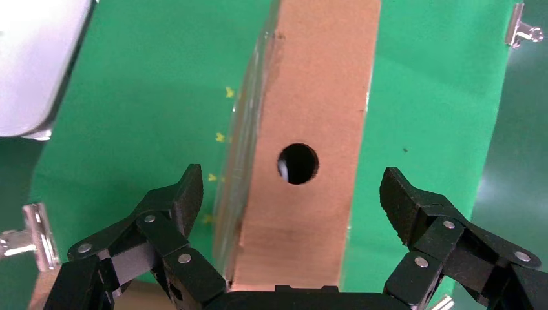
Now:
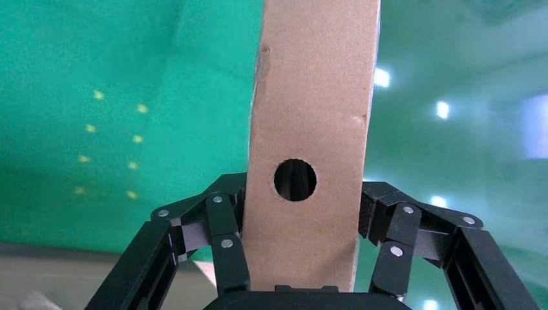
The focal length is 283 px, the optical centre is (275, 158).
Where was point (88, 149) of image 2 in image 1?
[218, 165]
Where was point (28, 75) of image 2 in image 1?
[153, 70]
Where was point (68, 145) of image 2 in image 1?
[196, 160]
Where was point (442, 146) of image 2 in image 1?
out of view
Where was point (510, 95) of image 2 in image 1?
out of view
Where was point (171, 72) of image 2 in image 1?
hidden
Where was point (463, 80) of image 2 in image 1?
out of view
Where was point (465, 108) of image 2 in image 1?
out of view
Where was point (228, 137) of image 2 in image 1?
[390, 148]
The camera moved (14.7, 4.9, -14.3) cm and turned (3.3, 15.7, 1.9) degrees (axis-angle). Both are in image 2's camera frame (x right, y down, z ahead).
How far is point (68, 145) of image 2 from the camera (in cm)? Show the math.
Same point in image 1: (196, 160)
Lens distortion: small
Without the rotation = (196, 160) rotated by (-3.3, -15.7, -1.9) degrees = (103, 182)
Parallax in y = 182 − 145 = 37 px
Pixels from centre = 182 − 158 = 24 px
Depth = (focal length × move down − pixels from centre × move ahead) / parallax = (283 × 4.9 − 24 × (-14.3)) / 37 = (1386.7 − (-343.2)) / 37 = 1729.9 / 37 = 46.8 cm
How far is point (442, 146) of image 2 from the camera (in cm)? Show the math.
Same point in image 1: out of view, so can't triangulate
Depth ≈ 86.0 cm
